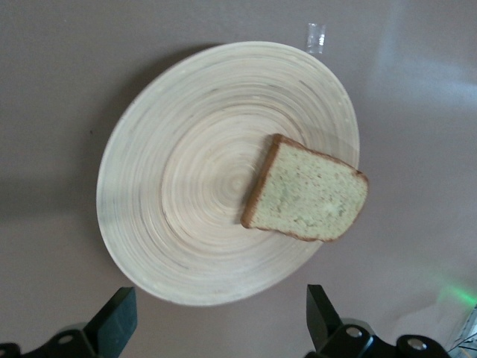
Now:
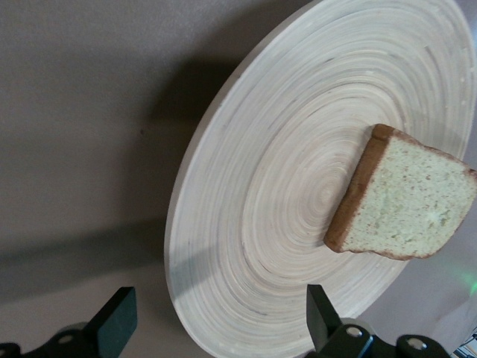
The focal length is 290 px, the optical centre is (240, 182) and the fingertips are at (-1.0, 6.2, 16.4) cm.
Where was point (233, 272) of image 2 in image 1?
[156, 230]
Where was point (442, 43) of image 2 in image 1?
[311, 78]
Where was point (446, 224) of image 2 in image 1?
[342, 215]
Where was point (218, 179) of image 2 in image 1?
[134, 163]
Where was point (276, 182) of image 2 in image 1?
[188, 170]
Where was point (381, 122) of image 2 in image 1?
[280, 132]
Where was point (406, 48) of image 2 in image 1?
[282, 81]
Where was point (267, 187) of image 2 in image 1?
[181, 173]
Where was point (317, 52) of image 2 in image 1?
[199, 86]
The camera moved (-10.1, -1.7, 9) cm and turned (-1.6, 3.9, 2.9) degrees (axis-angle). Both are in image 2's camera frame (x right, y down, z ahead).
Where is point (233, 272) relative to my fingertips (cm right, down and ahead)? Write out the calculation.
Same point in image 1: (156, 230)
Lens distortion: small
Without the rotation = (156, 230) rotated by (1.6, -3.9, -2.9) degrees = (137, 227)
Parallax in x = 137 - 233 = -96 px
Pixels from centre = 137 - 240 = -103 px
Depth = (focal length * move right - pixels from centre * move ahead) / parallax = (290 * (-10.1) - (-103) * 9) / (-96) = (-2929 - (-927)) / (-96) = -2002 / (-96) = 20.9 cm
Right of the camera = (x - centre x) * depth / focal length = (233 - 240) * 20.9 / 290 = -0.5 cm
Down from the camera = (y - centre y) * depth / focal length = (272 - 182) * 20.9 / 290 = 6.5 cm
From the fingertips = (right, down, depth) - fingertips = (-0.5, 6.5, 20.9) - (-1.0, 6.2, 16.4) = (0.5, 0.3, 4.5) cm
Would closing now pinch that exact spot? no
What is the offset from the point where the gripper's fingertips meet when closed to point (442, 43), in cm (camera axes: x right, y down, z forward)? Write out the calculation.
Same point in image 1: (311, 78)
Lens distortion: small
Without the rotation = (311, 78) rotated by (1.6, -3.9, -2.9) degrees = (286, 67)
Parallax in x = 286 - 442 = -156 px
Pixels from centre = 286 - 240 = 46 px
Depth = (focal length * move right - pixels from centre * move ahead) / parallax = (290 * (-10.1) - 46 * 9) / (-156) = (-2929 - 414) / (-156) = -3343 / (-156) = 21.4 cm
Right of the camera ≈ 15.1 cm
Down from the camera ≈ -10.4 cm
From the fingertips = (right, down, depth) - fingertips = (15.1, -10.4, 21.4) - (-1.0, 6.2, 16.4) = (16.1, -16.6, 5.0) cm
Would closing now pinch that exact spot? no
